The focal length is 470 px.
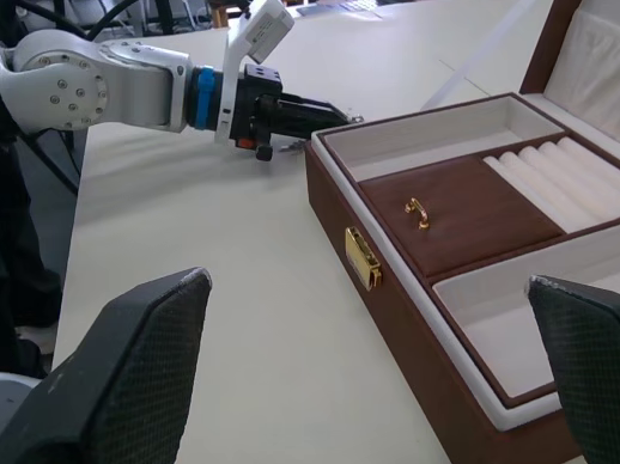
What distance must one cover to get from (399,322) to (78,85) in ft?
0.881

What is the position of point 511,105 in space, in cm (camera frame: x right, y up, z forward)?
(15.0, 9.4, 34.0)

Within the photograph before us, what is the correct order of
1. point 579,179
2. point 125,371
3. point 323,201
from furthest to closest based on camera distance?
point 323,201
point 579,179
point 125,371

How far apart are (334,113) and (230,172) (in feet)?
0.325

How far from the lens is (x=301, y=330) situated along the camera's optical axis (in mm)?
259

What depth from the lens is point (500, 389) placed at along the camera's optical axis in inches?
6.23

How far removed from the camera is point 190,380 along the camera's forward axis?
9.0 cm

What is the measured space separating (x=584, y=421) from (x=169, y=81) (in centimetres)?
34.8

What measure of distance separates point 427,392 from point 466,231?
0.079 meters

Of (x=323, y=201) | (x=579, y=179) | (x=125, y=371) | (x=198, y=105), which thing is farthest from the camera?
(x=198, y=105)

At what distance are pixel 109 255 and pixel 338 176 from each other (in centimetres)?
16.7

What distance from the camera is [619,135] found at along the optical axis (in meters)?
0.291

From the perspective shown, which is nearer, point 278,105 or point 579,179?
point 579,179

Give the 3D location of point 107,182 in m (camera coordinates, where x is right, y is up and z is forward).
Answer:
(-0.166, 0.040, 0.392)

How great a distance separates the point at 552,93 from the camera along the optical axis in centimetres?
34.1

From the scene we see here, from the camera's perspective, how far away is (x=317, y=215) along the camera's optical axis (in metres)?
0.326

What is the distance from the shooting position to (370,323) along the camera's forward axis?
0.260m

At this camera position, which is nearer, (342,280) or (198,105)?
(342,280)

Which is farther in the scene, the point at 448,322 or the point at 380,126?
the point at 380,126

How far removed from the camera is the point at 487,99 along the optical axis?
33.8 cm

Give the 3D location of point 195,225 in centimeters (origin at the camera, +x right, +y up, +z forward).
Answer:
(-8.2, 0.4, 34.0)

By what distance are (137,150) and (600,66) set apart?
37.5cm

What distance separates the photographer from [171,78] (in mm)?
355
